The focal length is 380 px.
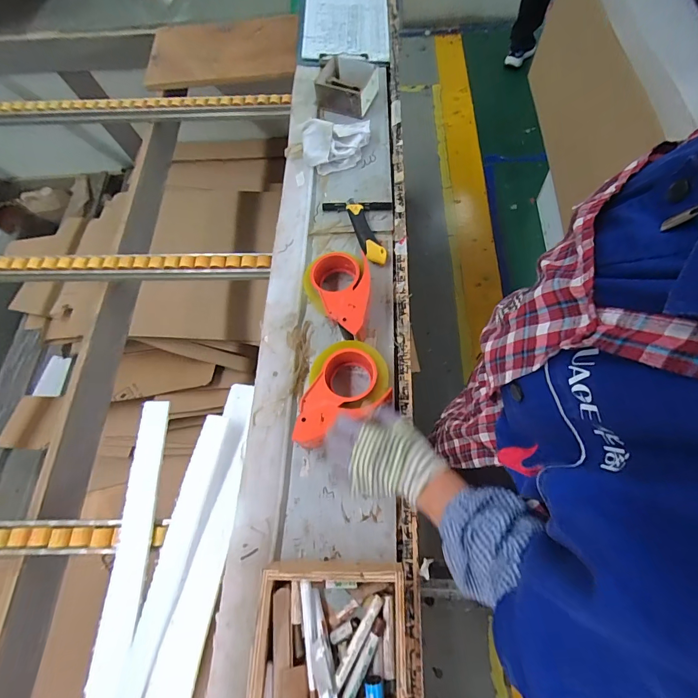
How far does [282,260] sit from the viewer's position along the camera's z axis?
2.198 feet

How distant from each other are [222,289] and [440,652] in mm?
1207

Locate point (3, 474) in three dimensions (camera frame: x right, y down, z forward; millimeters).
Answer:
(-1043, 371, 1279)

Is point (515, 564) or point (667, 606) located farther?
point (515, 564)

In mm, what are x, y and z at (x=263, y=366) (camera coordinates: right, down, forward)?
(-130, 24, 608)

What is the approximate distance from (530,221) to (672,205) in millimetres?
1643

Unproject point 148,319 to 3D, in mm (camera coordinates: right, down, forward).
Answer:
(-580, -94, 1156)

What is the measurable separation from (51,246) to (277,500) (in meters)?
1.68

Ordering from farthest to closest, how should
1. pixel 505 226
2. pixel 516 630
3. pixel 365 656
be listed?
pixel 505 226, pixel 365 656, pixel 516 630

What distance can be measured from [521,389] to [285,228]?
55.0 centimetres

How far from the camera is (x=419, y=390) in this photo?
1.37 meters

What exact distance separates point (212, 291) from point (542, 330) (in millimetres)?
999

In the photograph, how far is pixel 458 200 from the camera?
1682mm

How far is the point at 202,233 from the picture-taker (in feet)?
5.57

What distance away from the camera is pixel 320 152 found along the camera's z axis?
725mm

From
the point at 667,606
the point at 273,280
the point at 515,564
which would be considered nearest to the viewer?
the point at 667,606

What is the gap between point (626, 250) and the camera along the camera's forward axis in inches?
8.32

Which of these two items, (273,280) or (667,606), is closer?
(667,606)

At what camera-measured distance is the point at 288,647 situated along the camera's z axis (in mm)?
479

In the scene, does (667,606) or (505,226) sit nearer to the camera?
(667,606)

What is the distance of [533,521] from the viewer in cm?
34.6

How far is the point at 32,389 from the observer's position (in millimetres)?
1438

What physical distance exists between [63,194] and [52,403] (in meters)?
1.10
